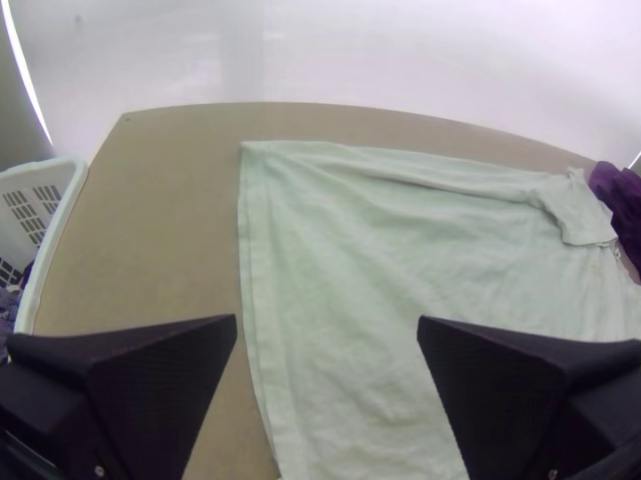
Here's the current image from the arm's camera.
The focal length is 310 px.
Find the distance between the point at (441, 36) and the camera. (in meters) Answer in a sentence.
The estimated depth of the point at (441, 36) from the camera is 0.446m.
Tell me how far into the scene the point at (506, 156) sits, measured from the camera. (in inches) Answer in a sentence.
The depth of the point at (506, 156) is 17.8in.
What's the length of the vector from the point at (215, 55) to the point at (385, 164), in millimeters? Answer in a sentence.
The distance of the point at (215, 55) from the point at (385, 164) is about 380mm.
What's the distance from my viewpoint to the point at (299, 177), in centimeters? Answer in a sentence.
The range from the camera to the point at (299, 177) is 36.3cm.
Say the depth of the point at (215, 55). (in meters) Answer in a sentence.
The z-distance from the camera to the point at (215, 55) is 0.472m.
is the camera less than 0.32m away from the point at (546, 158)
No
